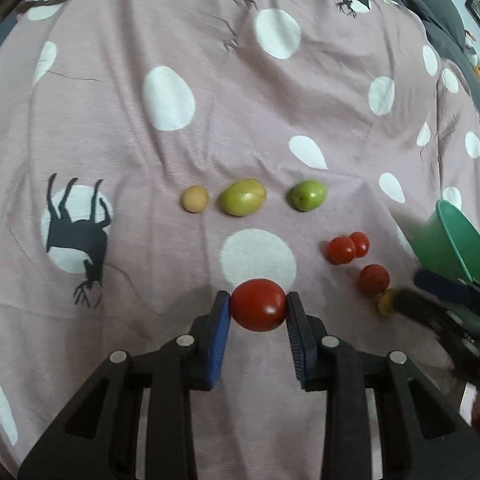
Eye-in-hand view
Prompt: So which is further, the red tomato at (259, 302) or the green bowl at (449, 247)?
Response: It's the green bowl.

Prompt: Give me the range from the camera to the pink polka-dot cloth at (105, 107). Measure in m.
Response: It's about 0.141 m away.

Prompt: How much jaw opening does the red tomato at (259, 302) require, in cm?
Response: The red tomato at (259, 302): about 2.9 cm.

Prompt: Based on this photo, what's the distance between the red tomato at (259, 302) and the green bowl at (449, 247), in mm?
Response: Roughly 208 mm in a straight line.

